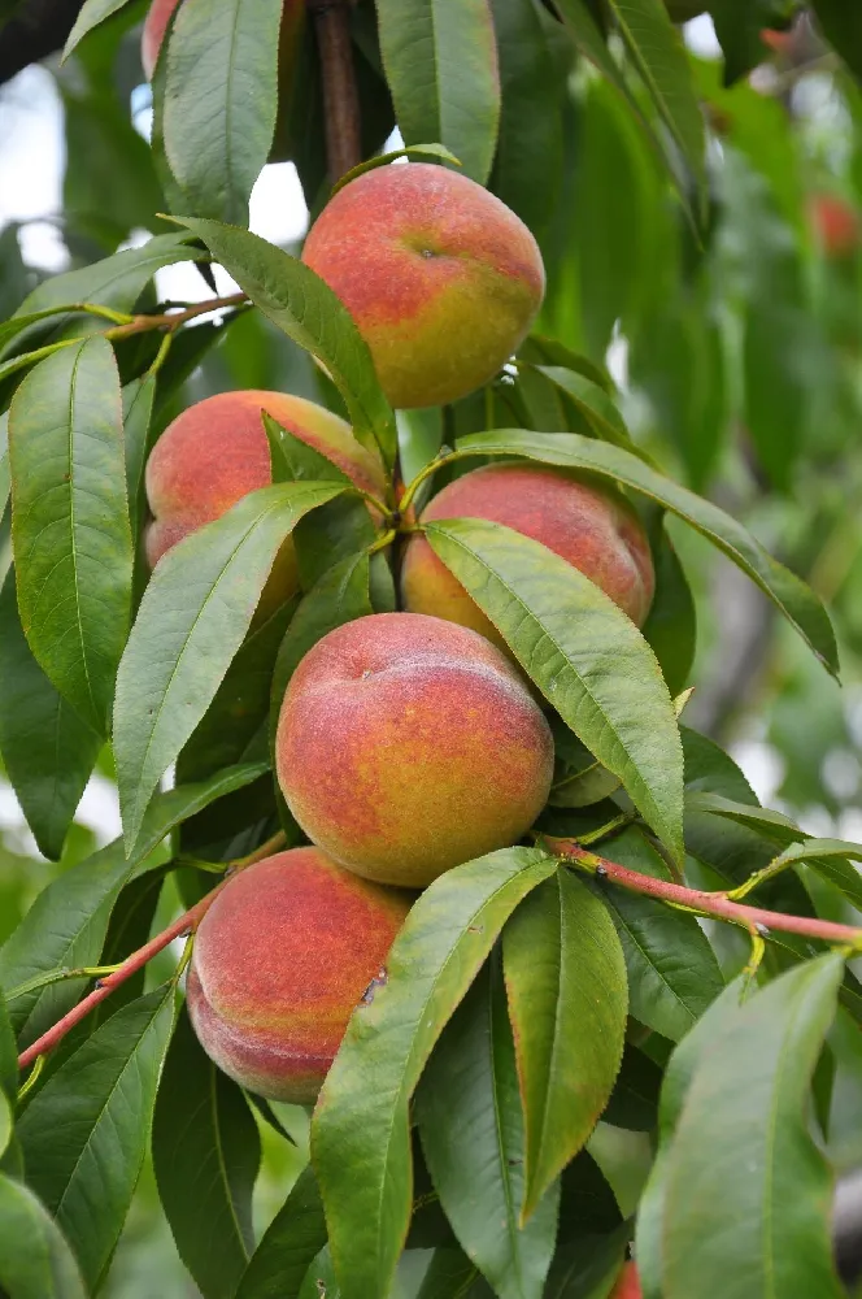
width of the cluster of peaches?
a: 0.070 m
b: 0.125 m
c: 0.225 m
b
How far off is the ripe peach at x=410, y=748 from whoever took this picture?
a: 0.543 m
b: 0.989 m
a
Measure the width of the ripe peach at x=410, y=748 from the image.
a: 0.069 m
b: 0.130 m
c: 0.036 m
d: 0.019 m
a
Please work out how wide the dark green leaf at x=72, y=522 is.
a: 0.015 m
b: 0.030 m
b
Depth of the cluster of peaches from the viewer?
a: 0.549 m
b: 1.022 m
a
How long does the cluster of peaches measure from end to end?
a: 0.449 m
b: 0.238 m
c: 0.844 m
b
